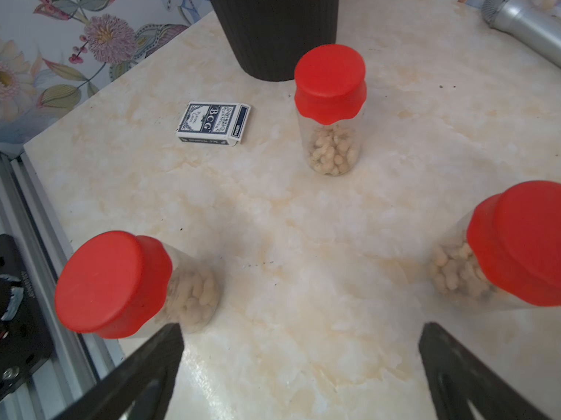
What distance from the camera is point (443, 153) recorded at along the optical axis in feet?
0.991

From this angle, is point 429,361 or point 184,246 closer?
point 429,361

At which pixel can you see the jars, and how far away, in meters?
[543,245], 0.130 meters

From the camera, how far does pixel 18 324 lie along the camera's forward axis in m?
0.327

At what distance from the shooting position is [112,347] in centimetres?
31.4

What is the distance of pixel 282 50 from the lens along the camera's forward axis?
0.359 meters

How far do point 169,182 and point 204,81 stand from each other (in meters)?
0.196

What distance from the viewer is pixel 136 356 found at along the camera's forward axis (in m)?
0.080

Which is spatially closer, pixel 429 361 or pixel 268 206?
pixel 429 361

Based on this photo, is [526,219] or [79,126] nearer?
[526,219]

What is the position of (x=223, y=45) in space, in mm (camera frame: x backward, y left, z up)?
(-483, 109, 301)

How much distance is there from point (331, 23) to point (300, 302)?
37.4 centimetres

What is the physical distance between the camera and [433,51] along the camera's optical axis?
36.9 centimetres

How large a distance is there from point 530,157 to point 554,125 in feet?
0.198

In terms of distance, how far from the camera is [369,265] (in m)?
0.271

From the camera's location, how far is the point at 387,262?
0.879 feet

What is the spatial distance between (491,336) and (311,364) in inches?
6.86

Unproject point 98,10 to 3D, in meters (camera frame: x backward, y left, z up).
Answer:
(-0.481, 0.340, 0.351)
